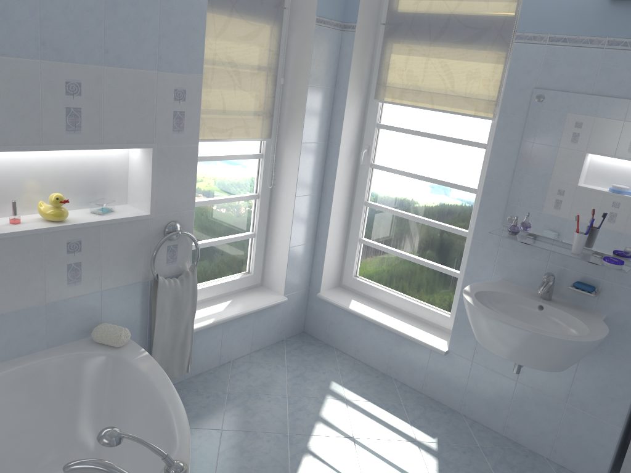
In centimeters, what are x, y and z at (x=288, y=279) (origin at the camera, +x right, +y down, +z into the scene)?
(-17, 28, 355)

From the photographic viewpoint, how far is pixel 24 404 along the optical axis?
7.38 feet

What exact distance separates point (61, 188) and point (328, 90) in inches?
64.7

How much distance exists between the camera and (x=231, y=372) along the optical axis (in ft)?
10.6

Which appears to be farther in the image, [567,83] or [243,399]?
[243,399]

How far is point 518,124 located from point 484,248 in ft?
2.14

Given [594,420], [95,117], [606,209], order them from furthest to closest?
[594,420], [606,209], [95,117]

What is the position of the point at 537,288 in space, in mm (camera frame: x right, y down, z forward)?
(1107, 260, 2730)

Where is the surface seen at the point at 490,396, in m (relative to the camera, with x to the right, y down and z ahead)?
(0.96, 0.87, 2.98)

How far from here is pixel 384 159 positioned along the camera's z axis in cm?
346

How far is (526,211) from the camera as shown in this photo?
270 centimetres

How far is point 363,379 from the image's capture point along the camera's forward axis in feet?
10.9

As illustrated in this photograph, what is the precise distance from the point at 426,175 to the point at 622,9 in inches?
51.0

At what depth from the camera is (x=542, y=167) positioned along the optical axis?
262cm

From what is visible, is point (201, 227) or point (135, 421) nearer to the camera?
point (135, 421)

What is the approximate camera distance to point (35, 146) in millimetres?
2115

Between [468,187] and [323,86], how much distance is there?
104 centimetres

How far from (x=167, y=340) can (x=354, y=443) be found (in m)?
1.09

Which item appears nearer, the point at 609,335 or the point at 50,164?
the point at 50,164

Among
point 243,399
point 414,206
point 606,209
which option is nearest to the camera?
point 606,209

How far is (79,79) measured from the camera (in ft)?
7.15

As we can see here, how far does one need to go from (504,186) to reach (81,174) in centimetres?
204

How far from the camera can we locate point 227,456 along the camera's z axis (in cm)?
254
